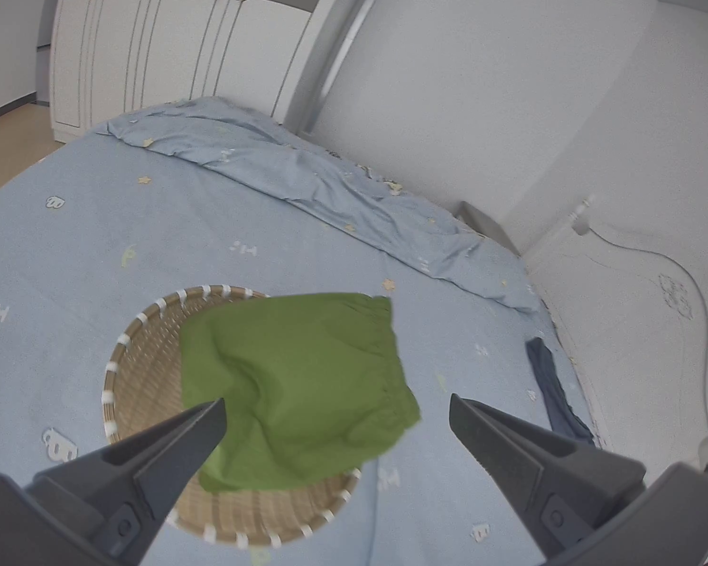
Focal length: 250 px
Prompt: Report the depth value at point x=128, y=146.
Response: It's 44.0 centimetres away.

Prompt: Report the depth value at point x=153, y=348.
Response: It's 20.9 centimetres away.

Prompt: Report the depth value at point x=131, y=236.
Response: It's 32.0 centimetres away.

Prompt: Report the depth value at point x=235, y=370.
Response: It's 20.4 centimetres away.

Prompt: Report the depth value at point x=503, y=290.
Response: It's 81.1 centimetres away.

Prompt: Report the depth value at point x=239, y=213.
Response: It's 48.5 centimetres away.

